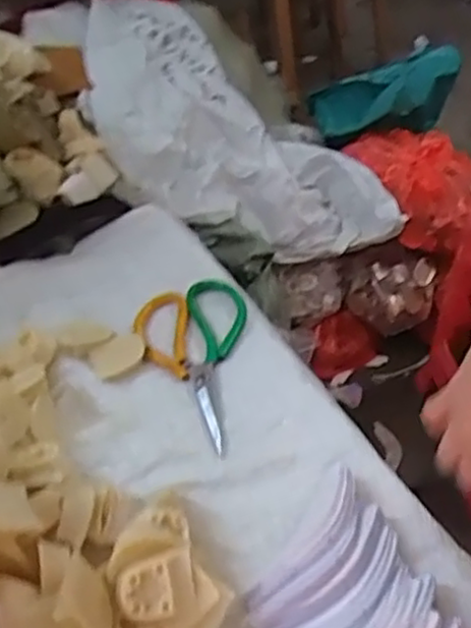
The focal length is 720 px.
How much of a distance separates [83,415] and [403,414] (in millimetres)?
965

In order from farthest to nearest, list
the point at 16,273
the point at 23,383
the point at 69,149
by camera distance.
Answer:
the point at 69,149 > the point at 16,273 > the point at 23,383

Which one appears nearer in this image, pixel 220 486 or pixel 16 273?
pixel 220 486

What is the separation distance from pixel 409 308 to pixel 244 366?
0.898 meters

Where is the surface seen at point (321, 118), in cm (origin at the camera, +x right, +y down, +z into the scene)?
(19.7, -44.0, 160.9)

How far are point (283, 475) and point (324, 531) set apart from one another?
7.4 cm

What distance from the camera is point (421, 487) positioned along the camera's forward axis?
1.334 m

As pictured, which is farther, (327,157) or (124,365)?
(327,157)

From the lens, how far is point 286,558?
47.6 centimetres

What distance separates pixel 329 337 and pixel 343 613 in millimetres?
1084

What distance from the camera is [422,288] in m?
1.462

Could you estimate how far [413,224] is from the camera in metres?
1.424

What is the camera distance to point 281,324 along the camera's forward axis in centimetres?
143.3

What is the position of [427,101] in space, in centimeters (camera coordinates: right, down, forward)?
(45.3, -50.1, 165.1)

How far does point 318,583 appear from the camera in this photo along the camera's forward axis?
45.1 centimetres

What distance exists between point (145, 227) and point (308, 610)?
18.65 inches

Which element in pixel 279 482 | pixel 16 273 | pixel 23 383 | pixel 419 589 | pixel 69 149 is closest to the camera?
pixel 419 589

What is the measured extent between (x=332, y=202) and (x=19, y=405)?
99.1 centimetres

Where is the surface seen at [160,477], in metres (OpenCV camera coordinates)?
(-0.057, 0.126, 0.564)

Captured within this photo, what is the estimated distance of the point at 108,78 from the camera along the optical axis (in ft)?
4.587

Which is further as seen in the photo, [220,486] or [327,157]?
[327,157]

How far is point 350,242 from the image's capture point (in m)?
1.406

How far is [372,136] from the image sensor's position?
5.248 ft
